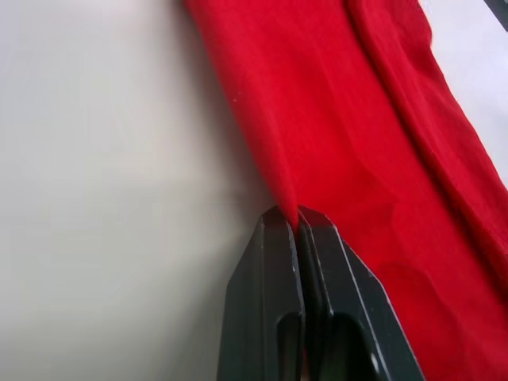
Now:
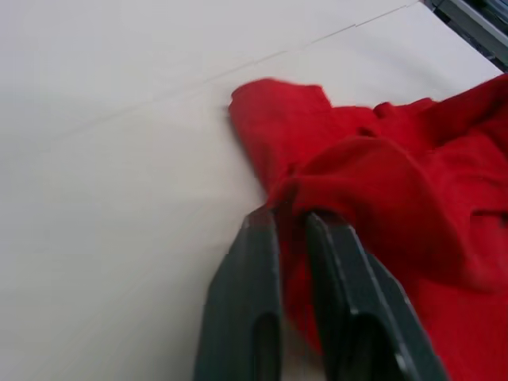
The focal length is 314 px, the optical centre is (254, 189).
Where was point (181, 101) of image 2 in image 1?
out of view
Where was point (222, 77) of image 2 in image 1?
out of view
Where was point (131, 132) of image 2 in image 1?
out of view
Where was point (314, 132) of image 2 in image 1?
[274, 47]
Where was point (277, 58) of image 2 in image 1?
out of view
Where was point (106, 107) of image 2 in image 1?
out of view
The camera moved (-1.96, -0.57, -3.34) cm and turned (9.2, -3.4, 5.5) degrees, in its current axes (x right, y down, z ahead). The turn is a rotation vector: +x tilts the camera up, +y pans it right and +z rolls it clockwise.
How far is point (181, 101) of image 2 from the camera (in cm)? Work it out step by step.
Match in image 1: out of view, so can't triangulate
Estimated depth ≈ 14.2 cm
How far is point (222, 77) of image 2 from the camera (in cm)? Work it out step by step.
Match in image 1: out of view, so can't triangulate
Estimated depth ≈ 16.1 cm
